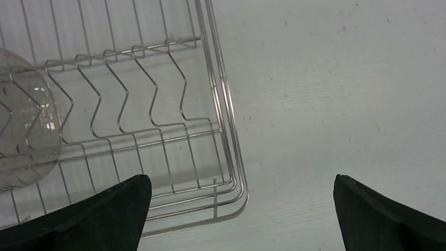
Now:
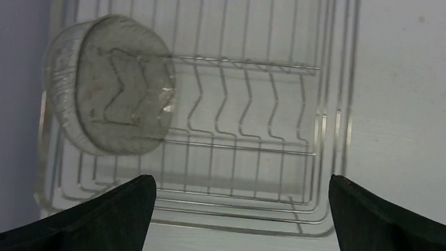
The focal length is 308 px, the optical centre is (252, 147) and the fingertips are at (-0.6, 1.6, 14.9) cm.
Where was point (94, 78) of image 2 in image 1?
out of view
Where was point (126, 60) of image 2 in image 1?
out of view
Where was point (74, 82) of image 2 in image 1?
out of view
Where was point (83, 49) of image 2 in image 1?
out of view
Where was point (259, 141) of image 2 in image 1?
[160, 133]
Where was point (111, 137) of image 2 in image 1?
out of view
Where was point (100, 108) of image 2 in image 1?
out of view
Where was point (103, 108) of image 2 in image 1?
out of view
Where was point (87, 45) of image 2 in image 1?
out of view
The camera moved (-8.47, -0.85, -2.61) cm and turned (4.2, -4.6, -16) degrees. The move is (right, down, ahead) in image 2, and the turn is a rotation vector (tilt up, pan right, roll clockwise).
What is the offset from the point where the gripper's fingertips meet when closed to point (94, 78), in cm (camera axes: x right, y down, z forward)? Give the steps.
Same point in image 1: out of view, so can't triangulate
Estimated depth ≈ 29.0 cm
Right of the camera ≈ -15.1 cm
Down from the camera ≈ -6.6 cm
Offset = (right, down, depth) − fingertips = (-15.1, -6.6, 29.0) − (-0.6, 1.6, 14.9) = (-14.5, -8.2, 14.1) cm
Would the fingertips close on that exact spot? no
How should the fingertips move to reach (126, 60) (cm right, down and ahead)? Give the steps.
Same point in image 1: out of view, so can't triangulate
Estimated depth ≈ 33.9 cm
Right of the camera ≈ -14.1 cm
Down from the camera ≈ -9.8 cm
Offset = (right, down, depth) − fingertips = (-14.1, -9.8, 33.9) − (-0.6, 1.6, 14.9) = (-13.5, -11.4, 19.0) cm
Would the fingertips close on that exact spot? no
